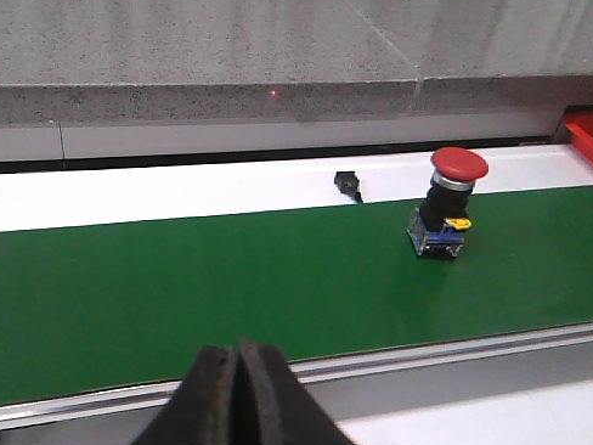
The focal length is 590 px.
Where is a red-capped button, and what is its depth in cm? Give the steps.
Pixel: (458, 164)
Edges: (434, 164), (486, 164)
Apparent span = 486 - 434 = 52 px
Actual span ≈ 3.6 cm
Distance from the camera = focal length · actual span / apparent span = 590 · 3.6 / 52 = 40.8 cm
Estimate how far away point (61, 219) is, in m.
0.55
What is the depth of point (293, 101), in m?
0.61
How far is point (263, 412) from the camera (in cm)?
9.0
